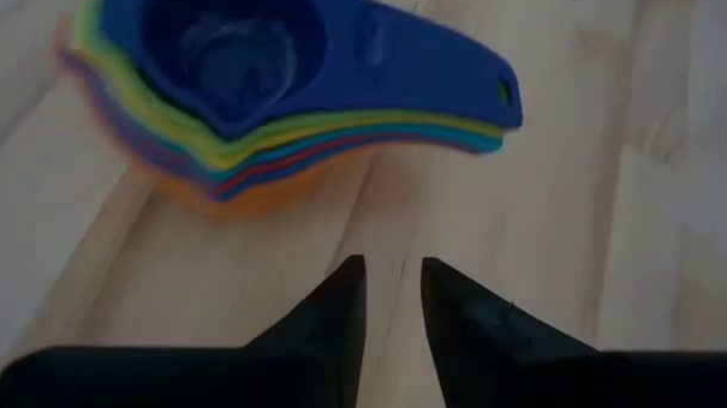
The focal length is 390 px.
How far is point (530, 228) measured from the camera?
7.87 inches

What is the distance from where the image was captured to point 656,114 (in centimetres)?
24.9

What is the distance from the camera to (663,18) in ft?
0.916

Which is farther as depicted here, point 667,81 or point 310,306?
point 667,81

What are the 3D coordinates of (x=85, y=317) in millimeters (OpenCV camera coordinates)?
(-101, 41, 140)

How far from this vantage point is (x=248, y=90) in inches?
4.48

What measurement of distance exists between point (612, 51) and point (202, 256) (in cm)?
27.7

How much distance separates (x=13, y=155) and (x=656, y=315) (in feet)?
1.009

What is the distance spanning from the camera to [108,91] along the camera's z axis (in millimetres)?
99

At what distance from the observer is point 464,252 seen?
0.611 ft

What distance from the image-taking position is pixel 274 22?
0.120 meters

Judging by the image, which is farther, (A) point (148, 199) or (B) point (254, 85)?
(A) point (148, 199)

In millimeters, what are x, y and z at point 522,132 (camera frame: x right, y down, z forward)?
(88, -40, 216)

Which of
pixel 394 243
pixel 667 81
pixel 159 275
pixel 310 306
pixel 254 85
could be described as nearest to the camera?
pixel 310 306

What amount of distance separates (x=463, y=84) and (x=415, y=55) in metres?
0.019

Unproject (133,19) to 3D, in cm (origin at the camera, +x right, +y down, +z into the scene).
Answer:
(-5.9, -4.8, 10.1)

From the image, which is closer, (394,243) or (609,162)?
(394,243)

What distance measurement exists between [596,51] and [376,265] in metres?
0.208

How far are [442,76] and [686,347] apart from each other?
0.206m

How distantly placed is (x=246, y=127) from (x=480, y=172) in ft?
0.445

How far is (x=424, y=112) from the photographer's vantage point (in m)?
0.120

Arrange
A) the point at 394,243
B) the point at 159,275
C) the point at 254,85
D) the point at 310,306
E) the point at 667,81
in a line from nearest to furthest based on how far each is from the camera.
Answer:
the point at 310,306, the point at 254,85, the point at 159,275, the point at 394,243, the point at 667,81

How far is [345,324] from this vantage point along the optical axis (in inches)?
2.57
